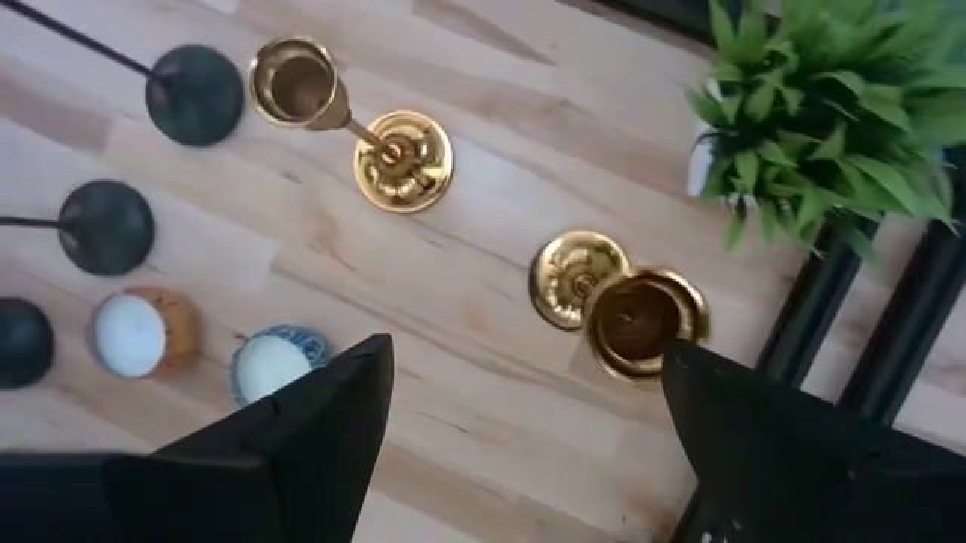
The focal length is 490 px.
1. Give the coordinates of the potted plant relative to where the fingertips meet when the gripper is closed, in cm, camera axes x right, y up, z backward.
(11.2, 7.8, -6.2)
